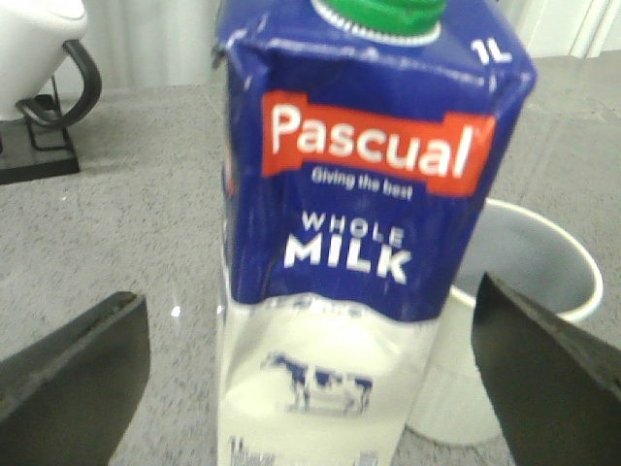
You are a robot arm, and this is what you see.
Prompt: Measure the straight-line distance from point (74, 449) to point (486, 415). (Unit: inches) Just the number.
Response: 7.8

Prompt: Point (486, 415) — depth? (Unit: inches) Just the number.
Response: 8.7

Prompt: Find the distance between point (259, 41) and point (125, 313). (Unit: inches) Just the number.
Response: 2.3

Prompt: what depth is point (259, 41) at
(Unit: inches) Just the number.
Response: 3.8

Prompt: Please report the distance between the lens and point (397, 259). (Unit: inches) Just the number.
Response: 5.0

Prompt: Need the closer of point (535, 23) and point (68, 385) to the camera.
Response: point (68, 385)

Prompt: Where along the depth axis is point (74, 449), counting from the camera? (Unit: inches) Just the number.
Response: 2.8

